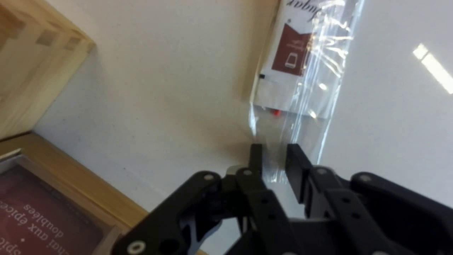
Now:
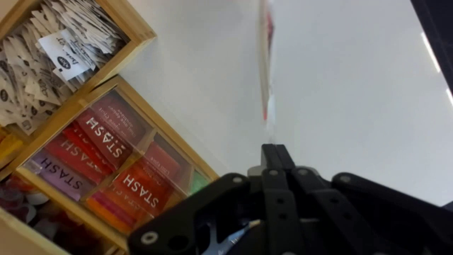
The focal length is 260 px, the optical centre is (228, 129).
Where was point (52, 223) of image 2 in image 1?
out of view
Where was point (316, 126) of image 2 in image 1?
[423, 161]
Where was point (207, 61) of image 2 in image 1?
[199, 76]
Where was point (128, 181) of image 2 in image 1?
out of view
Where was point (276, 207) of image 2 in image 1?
on the gripper
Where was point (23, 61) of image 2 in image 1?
out of view
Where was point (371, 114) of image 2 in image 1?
out of view
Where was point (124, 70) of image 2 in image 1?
[44, 120]
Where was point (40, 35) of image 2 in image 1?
out of view
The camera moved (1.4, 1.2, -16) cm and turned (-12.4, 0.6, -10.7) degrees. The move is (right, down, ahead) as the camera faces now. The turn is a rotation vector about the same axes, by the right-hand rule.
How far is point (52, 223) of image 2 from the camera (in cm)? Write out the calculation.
Match in image 1: out of view, so can't triangulate
Depth ~ 36.2 cm
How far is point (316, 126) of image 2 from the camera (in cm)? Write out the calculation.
Match in image 1: (423, 161)
Lens distortion: small
With the camera's turn undone = (423, 161) rotated by (12.4, -0.6, 10.7) degrees = (412, 139)
Parallax in x = 412 - 316 = 96 px
Pixels from centre = 412 - 228 = 184 px
Depth = (focal length * move right - pixels from centre * move ahead) / parallax = (260 * 1.4 - 184 * (-16)) / 96 = (364 - (-2944)) / 96 = 3308 / 96 = 34.5 cm
